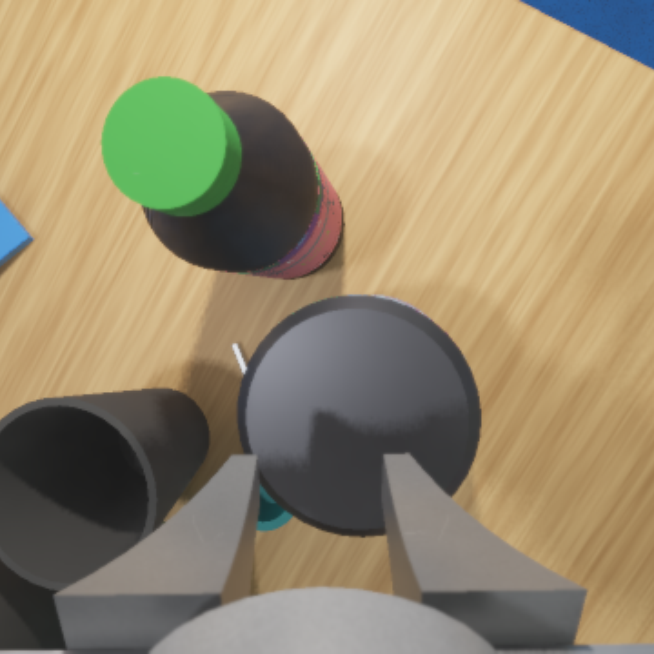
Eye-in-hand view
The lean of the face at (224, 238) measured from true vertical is 26°.
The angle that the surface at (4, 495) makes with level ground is 83°.
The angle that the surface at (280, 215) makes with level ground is 64°.
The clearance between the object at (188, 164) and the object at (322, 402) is 18 millimetres.
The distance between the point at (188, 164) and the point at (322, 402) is 78 millimetres.
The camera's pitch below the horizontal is 82°.
